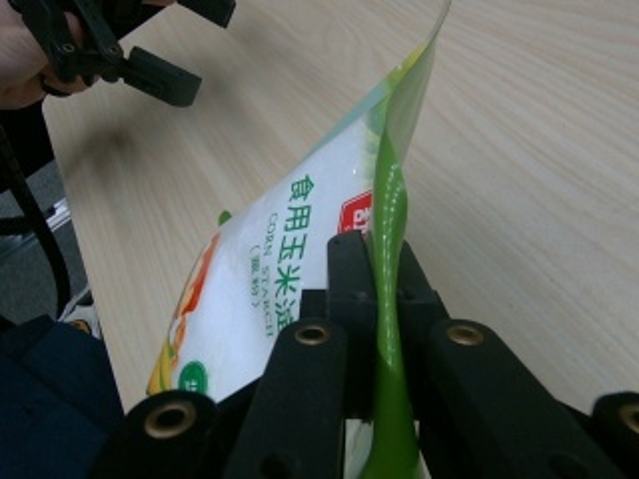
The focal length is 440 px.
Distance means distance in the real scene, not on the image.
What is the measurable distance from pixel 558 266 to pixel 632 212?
4.4 centimetres

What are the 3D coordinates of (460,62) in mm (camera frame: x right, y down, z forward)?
(91, -114, 278)

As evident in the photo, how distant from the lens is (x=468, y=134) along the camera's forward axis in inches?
9.91

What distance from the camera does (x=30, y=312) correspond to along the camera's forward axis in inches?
46.78

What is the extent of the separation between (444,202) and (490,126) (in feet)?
0.183

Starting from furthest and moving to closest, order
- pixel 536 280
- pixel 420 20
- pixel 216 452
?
1. pixel 420 20
2. pixel 536 280
3. pixel 216 452

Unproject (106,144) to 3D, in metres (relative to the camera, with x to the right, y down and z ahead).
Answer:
(-0.177, -0.079, 0.363)

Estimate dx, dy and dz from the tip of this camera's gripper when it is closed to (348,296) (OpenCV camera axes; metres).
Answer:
(-0.005, 0.004, -0.032)

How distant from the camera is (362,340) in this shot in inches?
3.17

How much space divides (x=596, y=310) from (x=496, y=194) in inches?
2.92

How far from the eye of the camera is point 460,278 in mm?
216

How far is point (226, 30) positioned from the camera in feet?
1.251

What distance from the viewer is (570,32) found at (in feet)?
0.852

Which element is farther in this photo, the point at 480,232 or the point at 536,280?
the point at 480,232

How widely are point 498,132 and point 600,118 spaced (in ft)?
0.168

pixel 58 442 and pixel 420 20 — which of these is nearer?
pixel 58 442

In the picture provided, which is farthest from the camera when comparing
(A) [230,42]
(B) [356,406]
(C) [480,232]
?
(A) [230,42]

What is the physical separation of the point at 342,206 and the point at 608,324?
140 mm

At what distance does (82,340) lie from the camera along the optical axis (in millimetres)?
287

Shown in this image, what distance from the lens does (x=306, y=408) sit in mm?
56

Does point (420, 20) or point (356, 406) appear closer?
point (356, 406)

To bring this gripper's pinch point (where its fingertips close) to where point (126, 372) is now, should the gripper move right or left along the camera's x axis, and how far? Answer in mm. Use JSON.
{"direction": "left", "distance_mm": 124}

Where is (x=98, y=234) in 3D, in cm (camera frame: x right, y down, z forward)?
(-16.0, -0.4, 31.7)

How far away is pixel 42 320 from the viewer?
32.2cm

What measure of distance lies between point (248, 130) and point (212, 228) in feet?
0.263

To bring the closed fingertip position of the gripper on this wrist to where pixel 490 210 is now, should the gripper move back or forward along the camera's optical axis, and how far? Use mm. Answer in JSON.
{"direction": "forward", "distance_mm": 114}

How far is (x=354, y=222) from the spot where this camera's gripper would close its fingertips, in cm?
1.3
